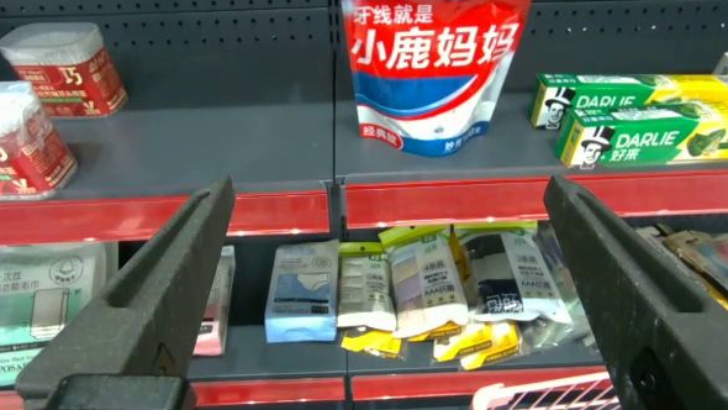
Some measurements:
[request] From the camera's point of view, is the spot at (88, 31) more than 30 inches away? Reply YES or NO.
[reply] NO
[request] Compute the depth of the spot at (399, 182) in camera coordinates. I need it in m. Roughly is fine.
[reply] 0.36 meters
